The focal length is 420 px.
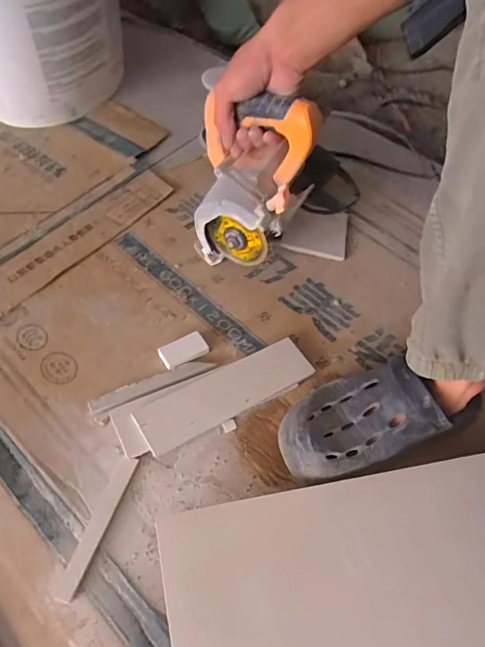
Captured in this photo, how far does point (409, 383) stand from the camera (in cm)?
45.9

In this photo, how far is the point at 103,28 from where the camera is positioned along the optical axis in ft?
2.791

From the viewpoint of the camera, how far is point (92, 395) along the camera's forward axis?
524mm

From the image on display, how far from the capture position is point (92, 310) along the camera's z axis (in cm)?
60.4

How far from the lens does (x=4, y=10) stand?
707 mm

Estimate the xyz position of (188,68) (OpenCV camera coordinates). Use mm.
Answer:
(-124, -543, 1047)

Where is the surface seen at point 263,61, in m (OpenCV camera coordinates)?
(0.020, -0.269, 0.510)

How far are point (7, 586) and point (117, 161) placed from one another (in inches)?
27.08

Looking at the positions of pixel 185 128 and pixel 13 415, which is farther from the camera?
pixel 185 128

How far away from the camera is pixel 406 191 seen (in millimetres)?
832

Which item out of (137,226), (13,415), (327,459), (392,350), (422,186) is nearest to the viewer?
(327,459)

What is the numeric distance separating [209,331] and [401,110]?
0.758 meters

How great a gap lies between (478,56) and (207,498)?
1.394 feet

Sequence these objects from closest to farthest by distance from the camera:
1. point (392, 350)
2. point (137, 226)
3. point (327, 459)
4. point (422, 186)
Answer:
point (327, 459)
point (392, 350)
point (137, 226)
point (422, 186)

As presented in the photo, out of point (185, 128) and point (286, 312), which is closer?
point (286, 312)

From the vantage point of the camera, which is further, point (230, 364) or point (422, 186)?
point (422, 186)

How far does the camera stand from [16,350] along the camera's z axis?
0.554 meters

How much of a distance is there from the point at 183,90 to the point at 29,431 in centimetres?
80.5

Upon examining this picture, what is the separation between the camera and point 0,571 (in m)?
0.388

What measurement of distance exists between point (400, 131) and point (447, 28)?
1.729 feet

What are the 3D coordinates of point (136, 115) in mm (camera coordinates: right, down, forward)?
(-209, -388, 897)

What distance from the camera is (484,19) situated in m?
0.234
